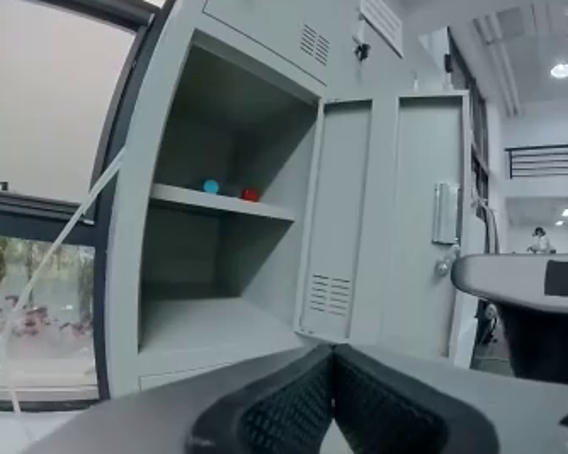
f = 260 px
1. Looking at this photo, what's the depth of pixel (363, 165), in cm? Reply in plain English.
From the viewpoint of this photo, pixel (363, 165) is 39.4 cm away.
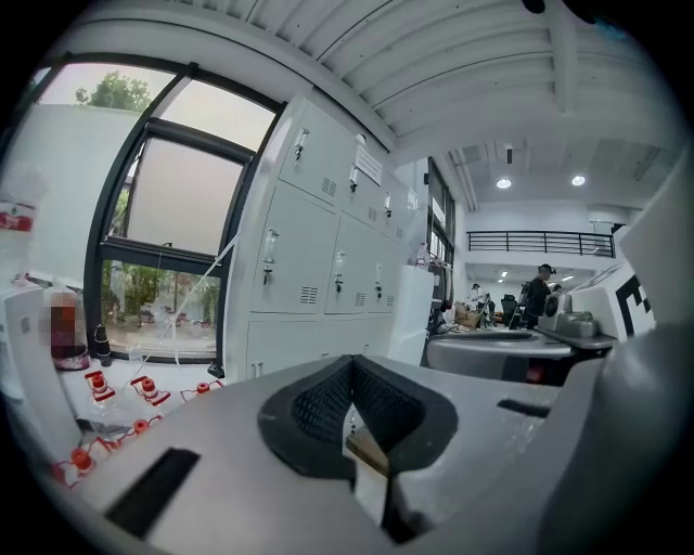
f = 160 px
2. Looking at this photo, what's the depth of pixel (357, 324), in cm? Reply in plain English.
From the viewpoint of this photo, pixel (357, 324) is 81.1 cm away.
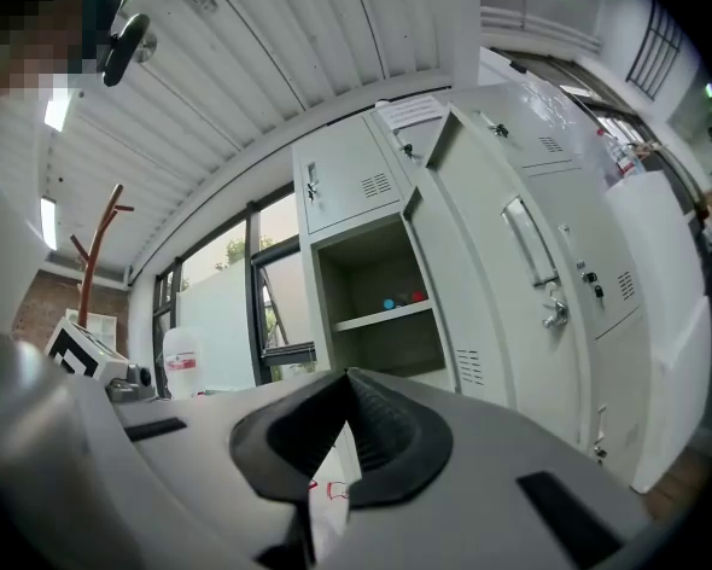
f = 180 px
3. Looking at this photo, what's the depth of pixel (273, 232), in cm? Reply in plain English.
From the viewpoint of this photo, pixel (273, 232) is 159.0 cm away.
